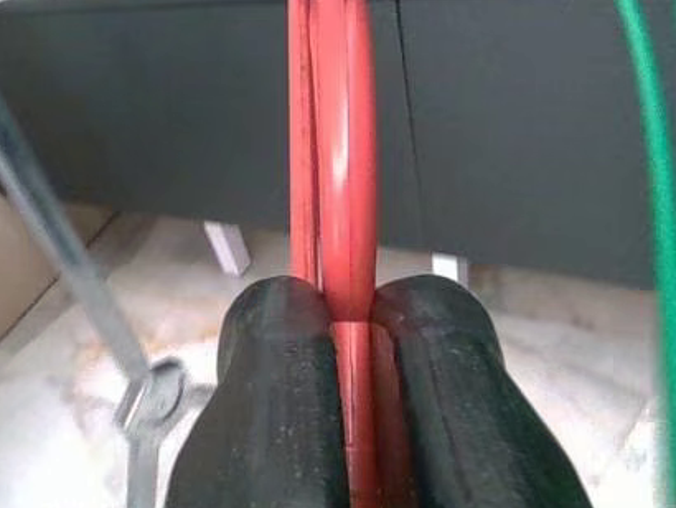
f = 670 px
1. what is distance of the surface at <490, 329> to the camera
Approx. 0.086 metres.
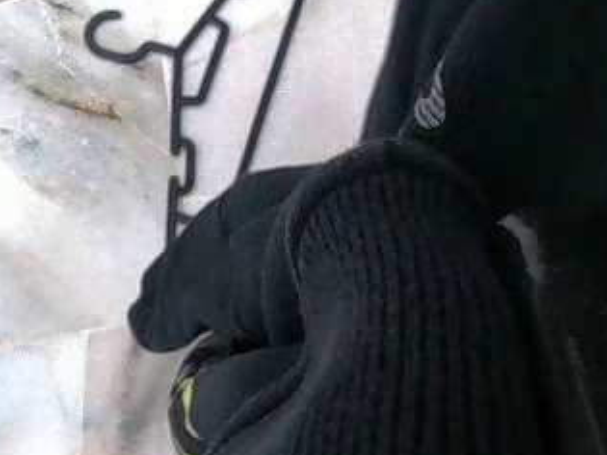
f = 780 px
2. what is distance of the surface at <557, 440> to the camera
Approx. 0.059 metres.
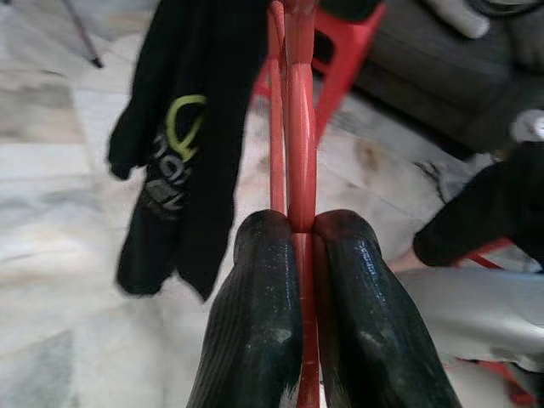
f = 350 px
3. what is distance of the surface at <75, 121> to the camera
Approx. 0.990 metres.
